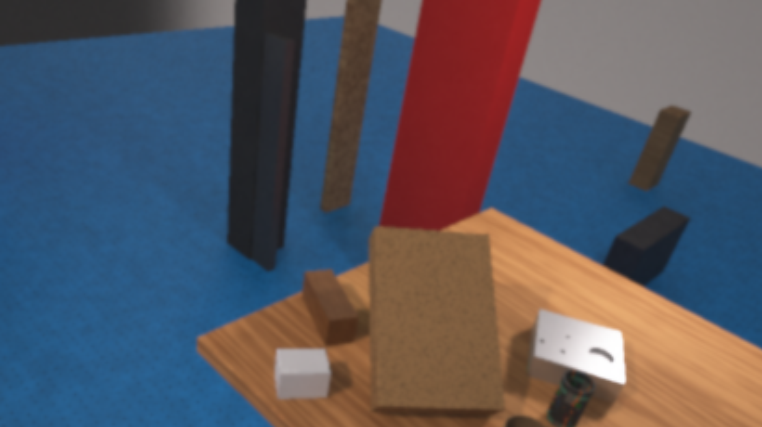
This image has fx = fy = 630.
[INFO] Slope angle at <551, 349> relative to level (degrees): 1 degree
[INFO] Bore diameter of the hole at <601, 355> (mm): 36mm
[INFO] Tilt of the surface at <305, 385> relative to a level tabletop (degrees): 90 degrees
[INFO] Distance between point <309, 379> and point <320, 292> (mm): 163mm
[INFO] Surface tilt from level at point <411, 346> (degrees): 34 degrees
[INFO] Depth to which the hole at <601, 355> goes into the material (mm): 8mm
